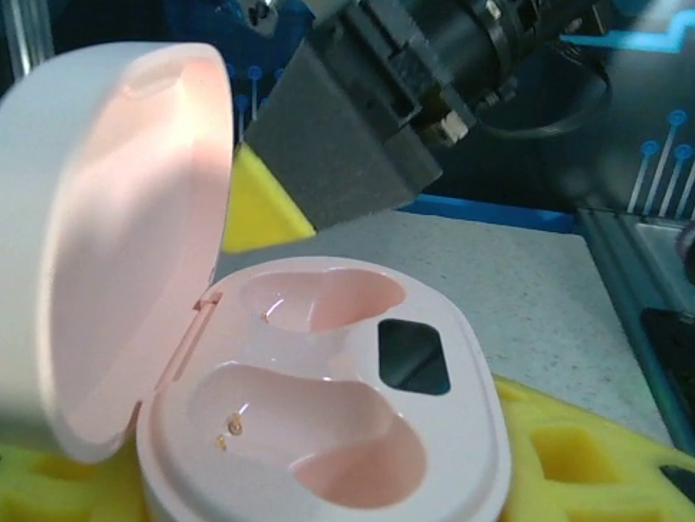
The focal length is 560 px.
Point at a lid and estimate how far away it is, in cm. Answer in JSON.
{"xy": [93, 191], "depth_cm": 6.3}
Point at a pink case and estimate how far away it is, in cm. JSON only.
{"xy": [90, 333], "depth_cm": 6.1}
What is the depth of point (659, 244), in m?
0.617
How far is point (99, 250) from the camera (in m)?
0.065
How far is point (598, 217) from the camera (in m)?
0.668
